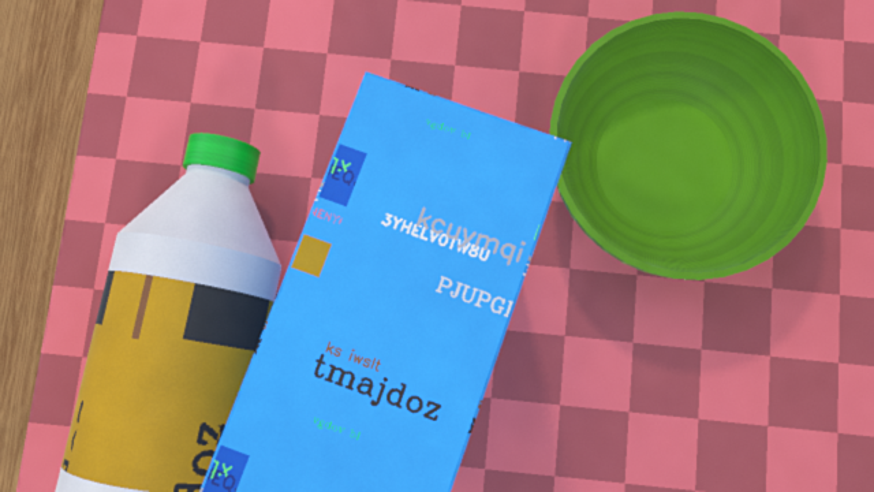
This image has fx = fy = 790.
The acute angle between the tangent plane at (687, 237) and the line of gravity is 56 deg.
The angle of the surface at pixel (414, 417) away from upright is 90 deg.
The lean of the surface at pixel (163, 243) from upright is 83 deg.
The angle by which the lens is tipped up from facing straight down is 9 deg.
